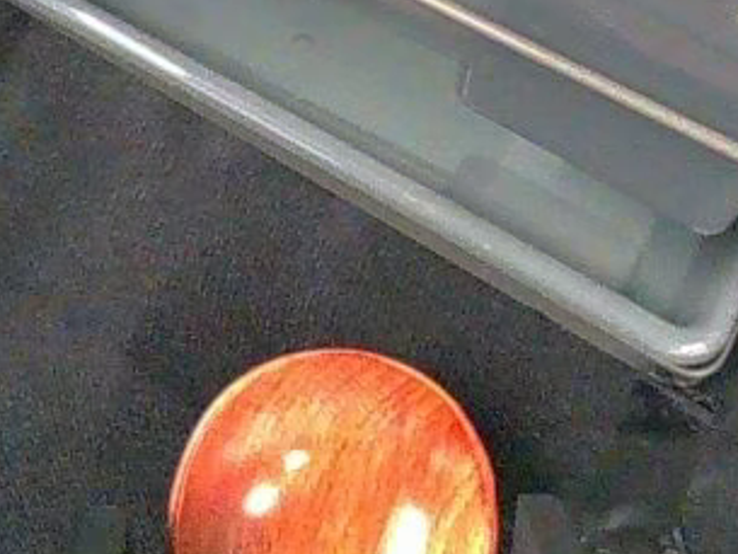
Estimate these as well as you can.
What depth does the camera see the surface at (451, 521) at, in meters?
0.180 m
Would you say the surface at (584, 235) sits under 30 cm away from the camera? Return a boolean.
true
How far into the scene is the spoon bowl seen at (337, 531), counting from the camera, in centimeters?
17.7 cm
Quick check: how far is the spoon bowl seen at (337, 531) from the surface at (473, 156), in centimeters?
9.6 cm
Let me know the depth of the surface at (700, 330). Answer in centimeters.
20.3 cm
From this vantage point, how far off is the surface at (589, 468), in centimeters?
21.2 cm
